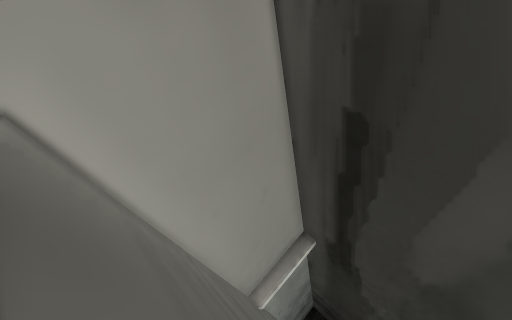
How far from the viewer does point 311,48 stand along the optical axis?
178mm

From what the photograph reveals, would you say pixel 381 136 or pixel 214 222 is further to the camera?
pixel 214 222

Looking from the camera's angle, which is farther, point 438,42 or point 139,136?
point 139,136

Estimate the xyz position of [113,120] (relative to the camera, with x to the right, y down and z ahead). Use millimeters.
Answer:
(-76, -21, 136)

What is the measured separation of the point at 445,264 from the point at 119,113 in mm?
295

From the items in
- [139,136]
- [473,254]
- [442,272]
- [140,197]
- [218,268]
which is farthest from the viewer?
[218,268]

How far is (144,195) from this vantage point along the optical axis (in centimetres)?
17.7

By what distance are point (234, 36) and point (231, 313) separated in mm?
192

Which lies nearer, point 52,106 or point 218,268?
point 52,106

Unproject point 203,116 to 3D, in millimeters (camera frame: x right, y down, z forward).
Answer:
(-37, -30, 179)

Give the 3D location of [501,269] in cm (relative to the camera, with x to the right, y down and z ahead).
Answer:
(18.3, 8.2, 19.1)

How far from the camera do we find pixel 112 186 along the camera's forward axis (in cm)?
15.6

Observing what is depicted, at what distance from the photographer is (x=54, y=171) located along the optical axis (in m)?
0.104

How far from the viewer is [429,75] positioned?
0.437ft

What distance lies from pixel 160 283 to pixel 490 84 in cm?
16.9

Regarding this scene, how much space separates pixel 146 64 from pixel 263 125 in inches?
4.79

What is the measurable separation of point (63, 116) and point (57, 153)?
2.0cm

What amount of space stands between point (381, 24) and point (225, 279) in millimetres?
337

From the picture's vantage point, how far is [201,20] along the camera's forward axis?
0.144m

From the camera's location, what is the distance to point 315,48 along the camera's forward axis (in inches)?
6.89

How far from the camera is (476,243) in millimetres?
191

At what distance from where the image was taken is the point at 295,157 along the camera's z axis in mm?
312

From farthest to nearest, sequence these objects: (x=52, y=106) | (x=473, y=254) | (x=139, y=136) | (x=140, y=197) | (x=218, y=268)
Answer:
(x=218, y=268), (x=473, y=254), (x=140, y=197), (x=139, y=136), (x=52, y=106)
